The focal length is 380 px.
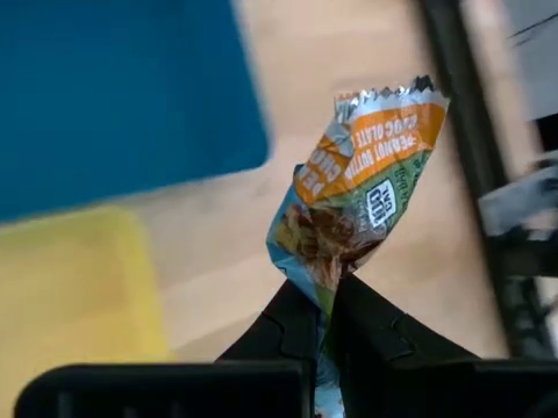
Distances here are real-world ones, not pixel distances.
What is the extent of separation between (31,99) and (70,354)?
7.02 inches

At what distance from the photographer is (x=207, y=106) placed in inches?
12.56

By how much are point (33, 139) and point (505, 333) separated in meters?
0.548

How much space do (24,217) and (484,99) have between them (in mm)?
511

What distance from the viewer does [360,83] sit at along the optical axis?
1.319ft

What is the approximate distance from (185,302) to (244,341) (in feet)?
0.792

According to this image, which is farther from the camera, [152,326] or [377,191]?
[152,326]

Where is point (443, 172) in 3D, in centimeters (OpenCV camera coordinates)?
(19.7, -4.4, 45.0)

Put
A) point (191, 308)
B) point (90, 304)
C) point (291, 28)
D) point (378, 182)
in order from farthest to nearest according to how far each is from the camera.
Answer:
1. point (291, 28)
2. point (191, 308)
3. point (90, 304)
4. point (378, 182)

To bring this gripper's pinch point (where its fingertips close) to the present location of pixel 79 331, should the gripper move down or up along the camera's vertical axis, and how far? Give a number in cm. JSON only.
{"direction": "down", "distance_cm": 6.4}

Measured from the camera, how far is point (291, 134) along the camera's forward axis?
1.167ft

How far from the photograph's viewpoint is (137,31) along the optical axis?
299mm

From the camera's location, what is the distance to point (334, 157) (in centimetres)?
7.4

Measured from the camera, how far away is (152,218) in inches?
11.20

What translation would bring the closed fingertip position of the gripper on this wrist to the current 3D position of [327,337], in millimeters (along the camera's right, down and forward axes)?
(0, 9, -25)

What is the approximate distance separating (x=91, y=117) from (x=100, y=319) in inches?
5.77

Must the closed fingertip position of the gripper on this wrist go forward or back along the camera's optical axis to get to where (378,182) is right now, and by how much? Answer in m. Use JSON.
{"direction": "back", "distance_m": 0.034}

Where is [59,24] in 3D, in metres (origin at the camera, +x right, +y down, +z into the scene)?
(-0.160, -0.134, 0.274)

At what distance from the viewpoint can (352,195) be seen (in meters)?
0.073

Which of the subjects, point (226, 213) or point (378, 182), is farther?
point (226, 213)

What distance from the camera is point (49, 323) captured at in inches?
9.85

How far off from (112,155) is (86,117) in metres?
0.032

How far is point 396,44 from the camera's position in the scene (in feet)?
1.422

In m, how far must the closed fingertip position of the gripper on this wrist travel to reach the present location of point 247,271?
0.217

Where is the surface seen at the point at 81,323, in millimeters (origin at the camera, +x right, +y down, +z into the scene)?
(-136, 79, 259)

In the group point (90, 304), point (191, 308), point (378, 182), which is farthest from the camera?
point (191, 308)

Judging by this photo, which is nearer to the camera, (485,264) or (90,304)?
(90,304)
